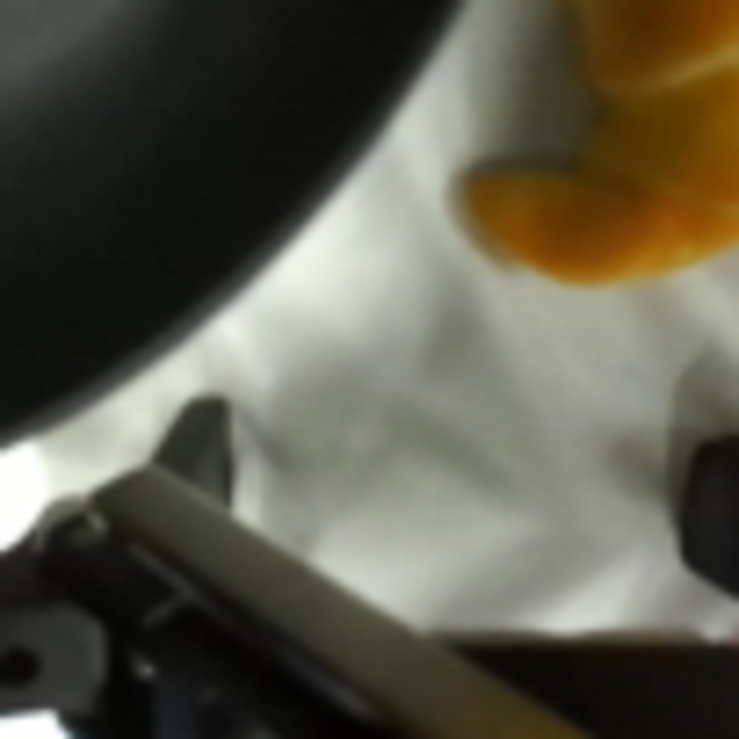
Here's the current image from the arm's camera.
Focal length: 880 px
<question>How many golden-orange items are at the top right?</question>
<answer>There is one golden-orange item there.</answer>
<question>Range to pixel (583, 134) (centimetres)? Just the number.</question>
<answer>13.6</answer>
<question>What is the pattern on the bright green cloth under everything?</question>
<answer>The cloth is white or grey, not green.</answer>
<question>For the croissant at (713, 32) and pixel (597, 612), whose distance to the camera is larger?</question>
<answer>pixel (597, 612)</answer>
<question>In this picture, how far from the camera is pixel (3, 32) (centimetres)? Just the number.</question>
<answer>12.8</answer>
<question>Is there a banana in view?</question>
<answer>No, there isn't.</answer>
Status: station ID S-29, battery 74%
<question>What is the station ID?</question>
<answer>S-29</answer>
